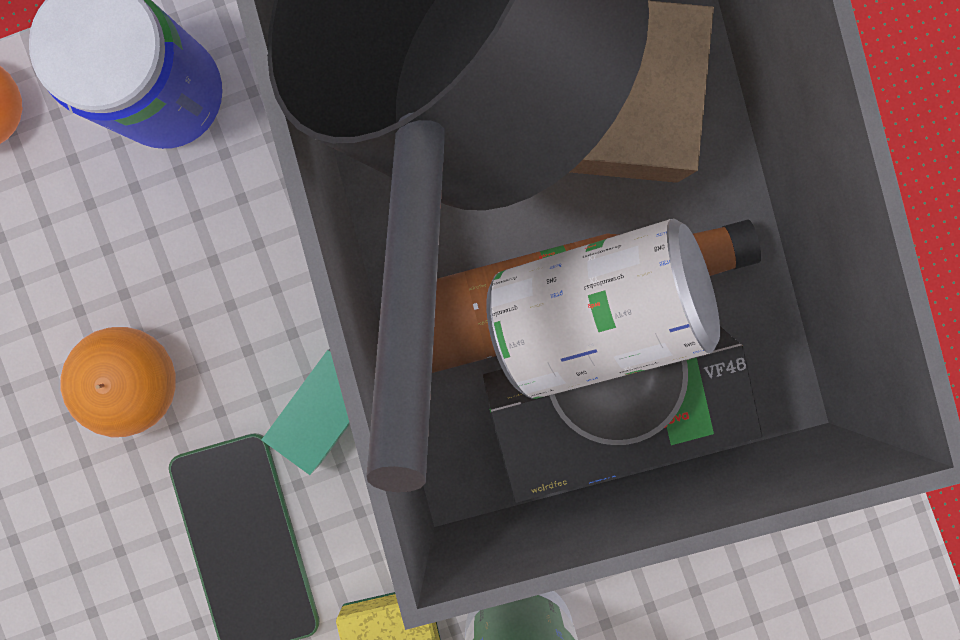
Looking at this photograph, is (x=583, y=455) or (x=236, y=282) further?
(x=236, y=282)

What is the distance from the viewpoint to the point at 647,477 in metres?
0.792

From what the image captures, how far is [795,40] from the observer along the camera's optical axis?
0.670 m

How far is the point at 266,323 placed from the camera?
819mm

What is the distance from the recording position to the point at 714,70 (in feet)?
2.664

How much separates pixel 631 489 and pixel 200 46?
0.406 m

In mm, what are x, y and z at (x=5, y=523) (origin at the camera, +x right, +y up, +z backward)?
(-331, -142, -821)

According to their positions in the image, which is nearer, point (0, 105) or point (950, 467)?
point (950, 467)

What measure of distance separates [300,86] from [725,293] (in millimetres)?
352

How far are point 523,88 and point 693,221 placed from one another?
1.055ft

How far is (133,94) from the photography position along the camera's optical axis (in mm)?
664

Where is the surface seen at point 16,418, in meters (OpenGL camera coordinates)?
(-0.323, -0.069, -0.820)

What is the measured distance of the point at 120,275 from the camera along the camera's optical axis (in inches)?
32.21

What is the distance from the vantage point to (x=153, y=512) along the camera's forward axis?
82.1cm

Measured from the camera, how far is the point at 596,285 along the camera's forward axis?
60.9 centimetres

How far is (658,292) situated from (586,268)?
43 mm

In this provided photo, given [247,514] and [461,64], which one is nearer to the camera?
[461,64]

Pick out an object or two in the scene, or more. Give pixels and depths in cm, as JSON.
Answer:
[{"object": "phone", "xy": [244, 541], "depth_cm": 81.3}, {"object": "jar", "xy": [126, 69], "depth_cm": 66.2}]
